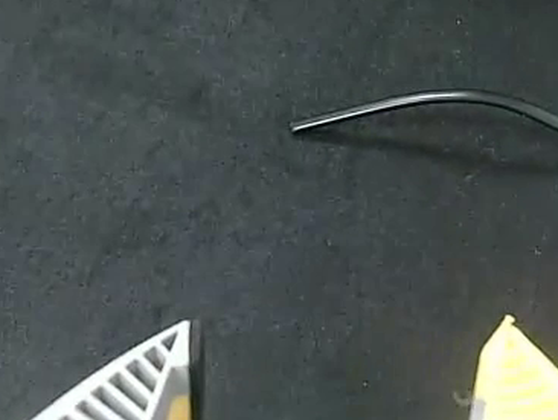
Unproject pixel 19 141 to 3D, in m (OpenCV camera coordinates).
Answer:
(-0.093, -0.025, 0.244)

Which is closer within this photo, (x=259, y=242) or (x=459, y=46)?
(x=259, y=242)

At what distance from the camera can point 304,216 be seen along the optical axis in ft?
0.789

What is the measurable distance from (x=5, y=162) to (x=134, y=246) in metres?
0.057

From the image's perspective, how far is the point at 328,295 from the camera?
23.0 centimetres

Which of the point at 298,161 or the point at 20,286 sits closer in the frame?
the point at 20,286

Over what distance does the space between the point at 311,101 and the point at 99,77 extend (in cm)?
8.0

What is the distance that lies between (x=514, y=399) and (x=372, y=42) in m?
0.192

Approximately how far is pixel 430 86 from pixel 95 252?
0.453 ft

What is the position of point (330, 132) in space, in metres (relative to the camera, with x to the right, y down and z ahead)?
(0.019, -0.028, 0.255)

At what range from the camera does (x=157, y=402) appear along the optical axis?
102 millimetres

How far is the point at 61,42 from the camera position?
0.263 m

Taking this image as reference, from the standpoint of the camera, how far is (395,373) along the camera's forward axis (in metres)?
0.221

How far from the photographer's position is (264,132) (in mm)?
253

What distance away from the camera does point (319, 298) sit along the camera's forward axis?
229 mm

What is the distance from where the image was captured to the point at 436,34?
0.907 feet

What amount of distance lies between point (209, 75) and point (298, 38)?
0.125ft

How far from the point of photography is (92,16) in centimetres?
26.8

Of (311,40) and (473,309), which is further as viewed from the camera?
(311,40)

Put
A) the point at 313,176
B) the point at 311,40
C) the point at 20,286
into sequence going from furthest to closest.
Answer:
the point at 311,40
the point at 313,176
the point at 20,286

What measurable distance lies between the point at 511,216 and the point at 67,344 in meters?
0.156

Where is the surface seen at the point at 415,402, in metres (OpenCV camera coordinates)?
(0.042, 0.060, 0.218)

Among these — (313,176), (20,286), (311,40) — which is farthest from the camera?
(311,40)
